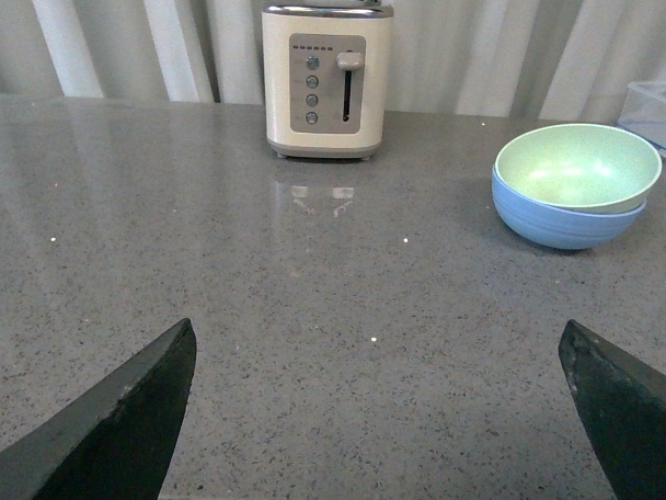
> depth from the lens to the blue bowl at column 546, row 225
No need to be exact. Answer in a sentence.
The camera's distance to the blue bowl at column 546, row 225 comes out to 37 centimetres.
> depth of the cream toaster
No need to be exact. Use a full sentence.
The camera's distance to the cream toaster comes out to 47 centimetres.
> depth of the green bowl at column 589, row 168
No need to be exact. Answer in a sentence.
The camera's distance to the green bowl at column 589, row 168 comes out to 44 centimetres.
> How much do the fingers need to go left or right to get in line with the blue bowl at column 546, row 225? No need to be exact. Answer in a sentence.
Taken left-right from the claw, the blue bowl at column 546, row 225 is located 17 centimetres right.
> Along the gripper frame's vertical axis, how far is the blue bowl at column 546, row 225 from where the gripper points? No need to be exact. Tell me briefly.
Move 10 centimetres down.
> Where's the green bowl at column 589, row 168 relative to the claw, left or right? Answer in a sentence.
Horizontally, the green bowl at column 589, row 168 is offset from the gripper to the right.
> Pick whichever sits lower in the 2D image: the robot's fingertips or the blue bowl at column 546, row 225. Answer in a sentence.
The robot's fingertips are lower in the 2D image.
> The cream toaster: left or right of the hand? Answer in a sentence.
Relative to my fingers, the cream toaster is on my left.
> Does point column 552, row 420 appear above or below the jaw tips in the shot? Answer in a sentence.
In the shot, point column 552, row 420 is below the jaw tips.
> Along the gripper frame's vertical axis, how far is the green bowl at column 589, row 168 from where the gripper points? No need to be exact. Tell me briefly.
Go 8 centimetres down.
